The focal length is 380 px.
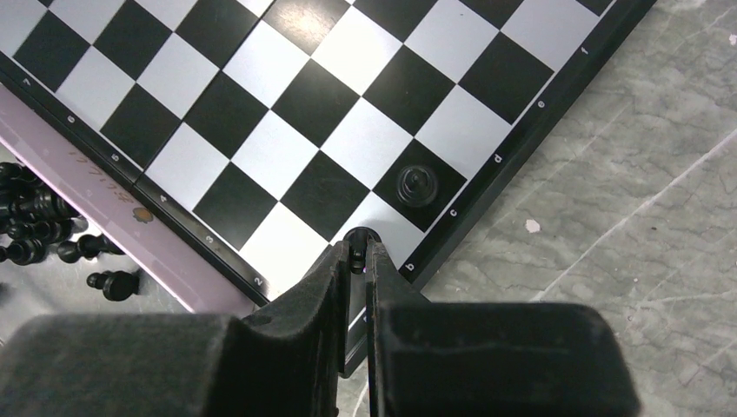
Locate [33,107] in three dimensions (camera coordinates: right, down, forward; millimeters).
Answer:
(-177, -52, 194)

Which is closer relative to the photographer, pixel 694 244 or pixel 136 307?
pixel 694 244

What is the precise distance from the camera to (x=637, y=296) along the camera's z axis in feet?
0.59

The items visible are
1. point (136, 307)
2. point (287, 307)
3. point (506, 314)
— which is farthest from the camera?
point (136, 307)

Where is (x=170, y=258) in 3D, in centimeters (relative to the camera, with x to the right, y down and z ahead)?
(-9.1, 2.3, 16.6)

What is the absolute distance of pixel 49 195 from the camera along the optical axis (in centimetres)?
18.8

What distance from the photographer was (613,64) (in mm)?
185

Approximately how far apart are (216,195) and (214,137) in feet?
0.09

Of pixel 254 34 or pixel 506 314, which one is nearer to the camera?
pixel 506 314

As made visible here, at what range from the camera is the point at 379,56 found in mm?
178

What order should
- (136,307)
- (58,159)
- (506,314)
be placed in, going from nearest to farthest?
1. (506,314)
2. (58,159)
3. (136,307)

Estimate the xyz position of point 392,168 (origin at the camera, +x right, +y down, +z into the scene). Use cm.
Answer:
(0.8, -1.8, 17.6)

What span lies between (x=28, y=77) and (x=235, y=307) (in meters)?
0.16

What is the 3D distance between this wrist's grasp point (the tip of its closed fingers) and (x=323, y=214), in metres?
0.04

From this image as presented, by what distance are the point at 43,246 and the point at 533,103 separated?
265mm

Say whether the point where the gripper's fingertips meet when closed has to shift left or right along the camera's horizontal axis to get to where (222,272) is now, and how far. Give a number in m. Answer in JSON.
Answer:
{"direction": "left", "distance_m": 0.069}

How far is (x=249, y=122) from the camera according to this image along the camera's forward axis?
0.18 m

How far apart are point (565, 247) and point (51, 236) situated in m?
0.27

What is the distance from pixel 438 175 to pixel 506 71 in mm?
57

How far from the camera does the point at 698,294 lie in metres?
0.18

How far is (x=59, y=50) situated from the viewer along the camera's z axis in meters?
0.19

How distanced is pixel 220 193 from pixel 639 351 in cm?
21.7

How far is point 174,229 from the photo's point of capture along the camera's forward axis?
186 mm

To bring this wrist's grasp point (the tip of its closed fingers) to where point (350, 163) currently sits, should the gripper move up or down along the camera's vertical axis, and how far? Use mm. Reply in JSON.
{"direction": "up", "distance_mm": 39}

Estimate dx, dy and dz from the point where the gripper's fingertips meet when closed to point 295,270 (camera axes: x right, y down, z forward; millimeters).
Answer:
(-32, 12, 30)

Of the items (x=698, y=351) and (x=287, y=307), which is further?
(x=698, y=351)

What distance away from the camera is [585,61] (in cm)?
17.0
